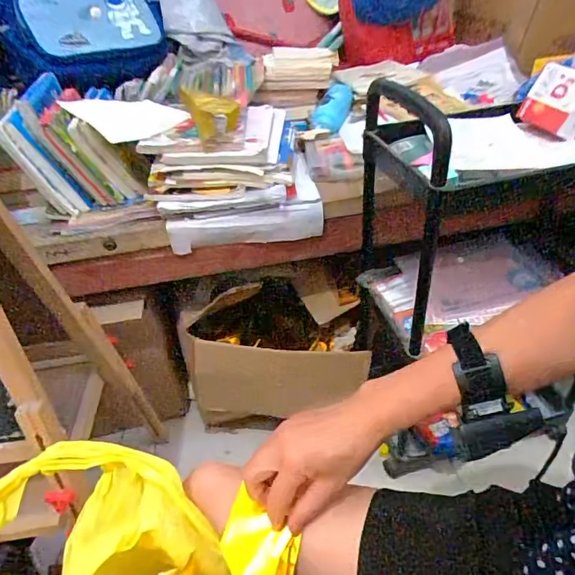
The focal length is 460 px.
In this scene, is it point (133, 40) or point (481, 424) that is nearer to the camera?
point (481, 424)

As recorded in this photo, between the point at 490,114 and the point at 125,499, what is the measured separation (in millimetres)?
714

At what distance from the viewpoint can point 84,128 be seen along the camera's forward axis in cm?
72.1

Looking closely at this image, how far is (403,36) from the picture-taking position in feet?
4.431

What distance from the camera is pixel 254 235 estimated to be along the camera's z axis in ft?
2.551

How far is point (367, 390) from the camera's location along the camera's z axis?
16.20 inches

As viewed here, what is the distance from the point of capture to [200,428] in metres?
1.020

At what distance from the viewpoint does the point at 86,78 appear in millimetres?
935

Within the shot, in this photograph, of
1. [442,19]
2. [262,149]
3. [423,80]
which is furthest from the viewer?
[442,19]

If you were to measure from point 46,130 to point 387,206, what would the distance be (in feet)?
1.816

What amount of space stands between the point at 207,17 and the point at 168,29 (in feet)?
0.388

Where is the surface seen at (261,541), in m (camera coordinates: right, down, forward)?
(-0.023, 0.227, 0.408)

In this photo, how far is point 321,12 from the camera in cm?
144.4

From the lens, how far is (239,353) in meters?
0.852

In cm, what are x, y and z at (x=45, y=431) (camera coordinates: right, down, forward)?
(-27.2, 16.2, 51.1)

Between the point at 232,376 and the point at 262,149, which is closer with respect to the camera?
the point at 262,149

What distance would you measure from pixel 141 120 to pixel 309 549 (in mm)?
784

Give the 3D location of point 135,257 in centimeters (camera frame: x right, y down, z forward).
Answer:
(-25.6, -5.0, 76.8)

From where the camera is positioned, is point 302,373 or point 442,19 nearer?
point 302,373

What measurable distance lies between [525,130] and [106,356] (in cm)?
74.9

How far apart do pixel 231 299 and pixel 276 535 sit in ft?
1.740

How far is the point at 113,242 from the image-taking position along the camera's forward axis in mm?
742

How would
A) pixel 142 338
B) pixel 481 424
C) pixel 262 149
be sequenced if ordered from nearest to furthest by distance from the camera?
pixel 481 424, pixel 262 149, pixel 142 338
